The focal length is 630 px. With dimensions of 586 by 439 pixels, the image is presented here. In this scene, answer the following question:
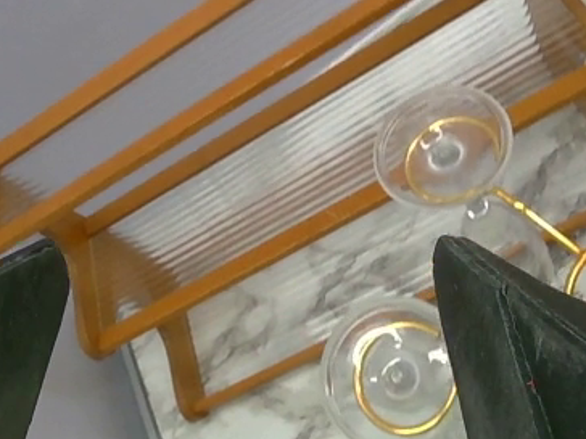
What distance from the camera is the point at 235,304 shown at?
27.71 inches

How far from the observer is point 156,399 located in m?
0.710

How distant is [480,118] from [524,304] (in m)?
0.226

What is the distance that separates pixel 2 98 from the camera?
616mm

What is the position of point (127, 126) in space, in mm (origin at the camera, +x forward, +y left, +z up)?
(466, 124, 70)

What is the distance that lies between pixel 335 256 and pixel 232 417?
19.5 centimetres

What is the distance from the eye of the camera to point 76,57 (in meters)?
0.619

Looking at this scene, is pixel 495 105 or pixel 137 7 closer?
pixel 495 105

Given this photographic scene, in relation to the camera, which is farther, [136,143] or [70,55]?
[70,55]

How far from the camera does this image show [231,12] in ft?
1.469

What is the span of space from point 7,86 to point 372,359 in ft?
1.605

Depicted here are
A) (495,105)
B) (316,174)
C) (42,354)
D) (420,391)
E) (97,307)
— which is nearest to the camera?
(42,354)

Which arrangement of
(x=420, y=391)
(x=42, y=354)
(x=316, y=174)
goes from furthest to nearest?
(x=316, y=174), (x=420, y=391), (x=42, y=354)

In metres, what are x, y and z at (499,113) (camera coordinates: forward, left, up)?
(0.305, -0.100, 0.052)

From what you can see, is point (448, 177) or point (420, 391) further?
point (448, 177)

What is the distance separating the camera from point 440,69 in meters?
0.633

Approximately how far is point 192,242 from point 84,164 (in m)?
0.203

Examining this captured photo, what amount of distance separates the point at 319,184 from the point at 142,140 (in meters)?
0.285

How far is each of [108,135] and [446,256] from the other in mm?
377

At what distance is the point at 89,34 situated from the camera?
0.607 metres

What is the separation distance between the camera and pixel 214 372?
0.685m

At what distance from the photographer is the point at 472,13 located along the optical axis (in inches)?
23.64

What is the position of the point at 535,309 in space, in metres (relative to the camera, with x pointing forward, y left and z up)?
(0.098, -0.037, -0.014)
